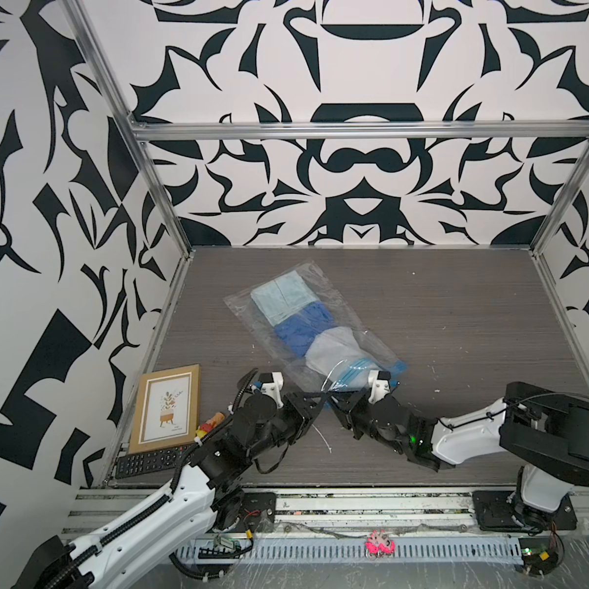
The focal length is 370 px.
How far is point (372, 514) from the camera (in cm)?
76.2
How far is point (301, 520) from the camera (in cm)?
74.9
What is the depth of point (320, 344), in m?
0.92
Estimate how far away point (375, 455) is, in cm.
82.9
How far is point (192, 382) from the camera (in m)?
0.92
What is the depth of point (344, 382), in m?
0.83
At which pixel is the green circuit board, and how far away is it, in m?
(540, 556), 0.713 m
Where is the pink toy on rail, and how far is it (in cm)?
(376, 543), 71.2 cm
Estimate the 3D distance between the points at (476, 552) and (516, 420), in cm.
38.6
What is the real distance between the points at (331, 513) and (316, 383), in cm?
26.4
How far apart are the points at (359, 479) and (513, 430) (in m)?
0.44
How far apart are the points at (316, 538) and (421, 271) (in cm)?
77.1
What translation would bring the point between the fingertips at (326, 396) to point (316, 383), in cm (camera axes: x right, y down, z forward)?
-2.3, -2.8, 0.7
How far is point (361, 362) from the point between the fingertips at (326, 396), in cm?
10.7
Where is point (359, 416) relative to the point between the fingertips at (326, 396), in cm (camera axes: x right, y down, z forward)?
6.9, 1.5, -8.4
